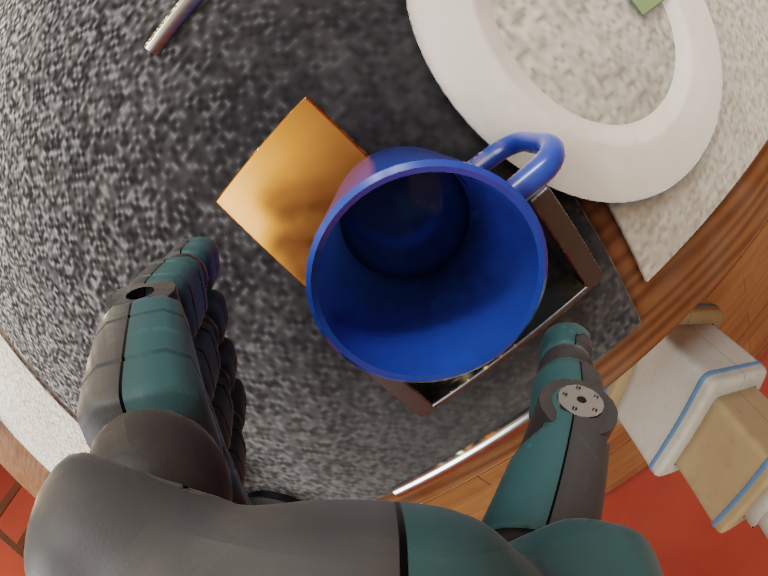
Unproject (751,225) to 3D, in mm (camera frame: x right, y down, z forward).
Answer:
(371, -63, 202)

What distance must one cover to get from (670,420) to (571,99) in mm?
653

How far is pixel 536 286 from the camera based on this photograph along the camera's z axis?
0.12m

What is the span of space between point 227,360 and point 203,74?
0.18 metres

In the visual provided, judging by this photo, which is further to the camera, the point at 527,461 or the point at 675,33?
the point at 675,33

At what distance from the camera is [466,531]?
2.9 centimetres

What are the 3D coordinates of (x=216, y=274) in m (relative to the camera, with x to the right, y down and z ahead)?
(-0.080, -0.006, 0.152)

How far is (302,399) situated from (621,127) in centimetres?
31.5

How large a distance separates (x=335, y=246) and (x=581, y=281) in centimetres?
15.3

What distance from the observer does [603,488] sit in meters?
0.07

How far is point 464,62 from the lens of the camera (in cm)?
16.5

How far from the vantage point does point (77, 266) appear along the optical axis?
0.22m

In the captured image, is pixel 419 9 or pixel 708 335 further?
pixel 708 335

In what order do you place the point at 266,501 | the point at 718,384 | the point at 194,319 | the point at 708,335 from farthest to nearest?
1. the point at 708,335
2. the point at 718,384
3. the point at 266,501
4. the point at 194,319

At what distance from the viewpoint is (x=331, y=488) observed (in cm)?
31.8

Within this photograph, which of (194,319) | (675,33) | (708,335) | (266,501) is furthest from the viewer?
(708,335)

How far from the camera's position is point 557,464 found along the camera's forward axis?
8.0 cm

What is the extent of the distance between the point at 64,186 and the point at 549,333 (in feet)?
1.22

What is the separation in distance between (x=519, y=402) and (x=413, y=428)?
9.3cm

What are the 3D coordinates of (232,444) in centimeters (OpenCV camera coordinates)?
(-7.1, 7.4, 14.1)

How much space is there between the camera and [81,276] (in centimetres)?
22.7

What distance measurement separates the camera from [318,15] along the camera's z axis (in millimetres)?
158
